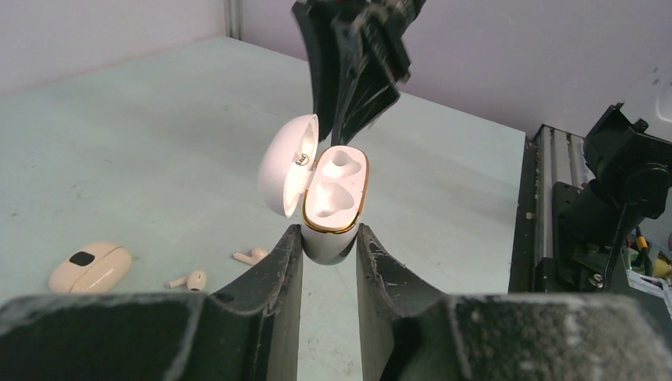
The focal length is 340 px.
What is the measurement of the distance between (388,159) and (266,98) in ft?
0.800

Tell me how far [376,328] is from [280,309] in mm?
24

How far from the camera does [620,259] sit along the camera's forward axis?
37.7 cm

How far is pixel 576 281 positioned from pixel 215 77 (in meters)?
0.624

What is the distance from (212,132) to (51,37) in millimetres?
299

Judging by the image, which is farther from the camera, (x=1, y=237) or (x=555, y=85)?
(x=555, y=85)

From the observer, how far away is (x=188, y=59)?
2.216 feet

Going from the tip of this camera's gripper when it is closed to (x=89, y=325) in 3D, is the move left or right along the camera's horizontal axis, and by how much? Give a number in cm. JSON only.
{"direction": "left", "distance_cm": 2.1}

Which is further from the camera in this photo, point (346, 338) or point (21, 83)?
point (21, 83)

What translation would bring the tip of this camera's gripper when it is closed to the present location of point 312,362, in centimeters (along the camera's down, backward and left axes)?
(11.3, -11.1, 1.7)

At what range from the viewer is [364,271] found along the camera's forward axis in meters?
0.103

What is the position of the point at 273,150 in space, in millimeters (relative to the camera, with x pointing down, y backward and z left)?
(-15, -123, 24)

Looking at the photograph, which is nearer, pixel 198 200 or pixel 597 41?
pixel 198 200

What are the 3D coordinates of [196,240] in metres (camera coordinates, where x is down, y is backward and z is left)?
(0.048, -0.333, 0.140)

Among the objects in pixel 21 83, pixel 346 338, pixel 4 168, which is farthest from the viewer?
pixel 21 83

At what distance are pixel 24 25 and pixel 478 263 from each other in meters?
0.684

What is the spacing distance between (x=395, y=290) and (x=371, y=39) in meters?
0.228

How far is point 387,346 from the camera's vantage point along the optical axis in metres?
0.063

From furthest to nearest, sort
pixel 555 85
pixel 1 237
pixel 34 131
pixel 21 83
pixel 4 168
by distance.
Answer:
pixel 555 85, pixel 21 83, pixel 34 131, pixel 4 168, pixel 1 237

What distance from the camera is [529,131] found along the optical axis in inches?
26.44

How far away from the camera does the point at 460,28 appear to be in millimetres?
630

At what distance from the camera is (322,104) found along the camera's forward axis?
312 mm

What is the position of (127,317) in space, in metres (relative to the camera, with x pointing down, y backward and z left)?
(0.012, -0.033, 0.020)

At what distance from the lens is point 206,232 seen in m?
0.342

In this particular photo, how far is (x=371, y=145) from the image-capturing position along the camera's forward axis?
516 mm

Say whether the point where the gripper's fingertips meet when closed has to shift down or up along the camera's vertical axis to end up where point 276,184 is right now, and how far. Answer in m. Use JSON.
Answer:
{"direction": "up", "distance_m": 0.020}

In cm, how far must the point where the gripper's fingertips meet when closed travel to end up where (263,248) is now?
20.4
